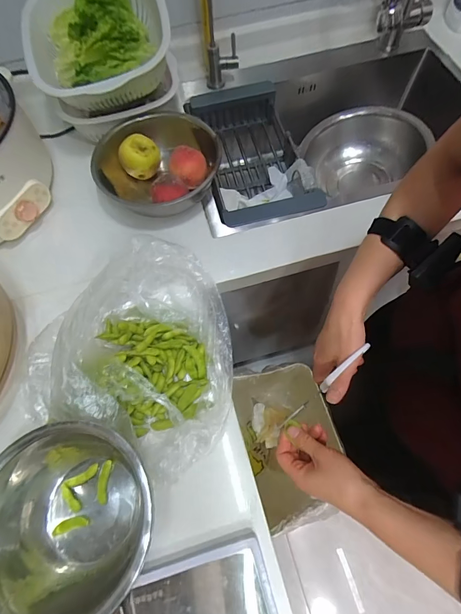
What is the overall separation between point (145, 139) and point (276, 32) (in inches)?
18.13

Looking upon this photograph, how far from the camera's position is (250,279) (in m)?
0.565

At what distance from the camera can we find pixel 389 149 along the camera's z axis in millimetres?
838

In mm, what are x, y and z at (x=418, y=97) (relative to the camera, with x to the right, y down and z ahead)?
(452, -506, 791)

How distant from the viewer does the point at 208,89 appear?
2.496 ft

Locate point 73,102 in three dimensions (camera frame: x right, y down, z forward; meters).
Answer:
(-0.268, -0.349, 0.562)

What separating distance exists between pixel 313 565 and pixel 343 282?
1.072 m

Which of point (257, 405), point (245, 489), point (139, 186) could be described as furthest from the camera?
point (257, 405)

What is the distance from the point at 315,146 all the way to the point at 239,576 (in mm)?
878

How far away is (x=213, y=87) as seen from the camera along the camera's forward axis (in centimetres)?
74.4

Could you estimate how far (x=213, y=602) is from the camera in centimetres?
36.7

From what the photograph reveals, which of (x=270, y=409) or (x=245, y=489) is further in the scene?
(x=270, y=409)

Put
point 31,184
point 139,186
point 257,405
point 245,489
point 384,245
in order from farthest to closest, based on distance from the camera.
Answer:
point 257,405, point 139,186, point 31,184, point 245,489, point 384,245

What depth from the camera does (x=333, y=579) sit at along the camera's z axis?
3.372 ft

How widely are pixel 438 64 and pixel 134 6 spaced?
0.690m

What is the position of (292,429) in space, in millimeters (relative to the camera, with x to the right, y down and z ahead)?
(78, 156, 416)

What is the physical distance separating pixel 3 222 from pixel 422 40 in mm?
988

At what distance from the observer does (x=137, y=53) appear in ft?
1.886

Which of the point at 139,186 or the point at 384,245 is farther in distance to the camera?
the point at 139,186

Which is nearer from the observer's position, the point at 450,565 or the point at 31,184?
the point at 450,565

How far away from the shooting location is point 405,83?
824 millimetres

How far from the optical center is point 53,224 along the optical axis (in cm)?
61.4

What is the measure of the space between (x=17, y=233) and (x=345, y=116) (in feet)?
2.578
